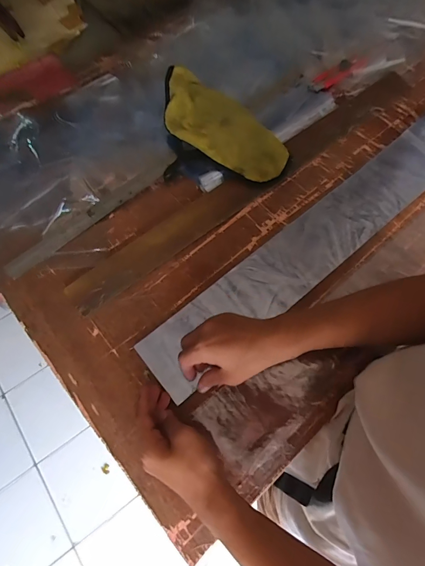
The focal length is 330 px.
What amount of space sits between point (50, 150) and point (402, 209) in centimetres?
65.3

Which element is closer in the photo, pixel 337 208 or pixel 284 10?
pixel 337 208

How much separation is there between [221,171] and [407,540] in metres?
0.513

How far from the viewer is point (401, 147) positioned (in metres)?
0.604

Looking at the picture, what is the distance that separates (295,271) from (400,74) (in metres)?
0.524

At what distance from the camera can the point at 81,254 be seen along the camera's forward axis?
52.7cm

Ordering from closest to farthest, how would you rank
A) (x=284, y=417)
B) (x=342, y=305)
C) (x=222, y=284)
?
(x=342, y=305), (x=284, y=417), (x=222, y=284)

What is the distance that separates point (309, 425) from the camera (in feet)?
1.448

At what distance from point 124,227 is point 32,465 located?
1.262m

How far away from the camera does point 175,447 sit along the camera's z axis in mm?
355

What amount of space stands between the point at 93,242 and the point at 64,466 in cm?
119.6

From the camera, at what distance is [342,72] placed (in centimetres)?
66.4

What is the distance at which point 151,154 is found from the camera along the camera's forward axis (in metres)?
0.576

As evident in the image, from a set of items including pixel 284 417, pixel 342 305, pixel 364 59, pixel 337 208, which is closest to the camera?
pixel 342 305

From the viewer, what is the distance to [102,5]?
799 mm

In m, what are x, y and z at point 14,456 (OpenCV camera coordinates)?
(-0.802, 0.704, 1.325)

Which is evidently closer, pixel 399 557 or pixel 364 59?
pixel 399 557

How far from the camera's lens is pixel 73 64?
72.0 centimetres

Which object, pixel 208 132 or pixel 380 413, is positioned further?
pixel 208 132

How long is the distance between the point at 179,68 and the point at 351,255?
42.9 centimetres

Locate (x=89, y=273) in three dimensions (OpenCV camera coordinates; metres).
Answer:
(-0.191, -0.015, 0.505)

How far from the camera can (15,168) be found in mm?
577

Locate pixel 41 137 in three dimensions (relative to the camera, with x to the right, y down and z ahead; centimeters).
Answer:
(-32.9, -28.0, 62.8)
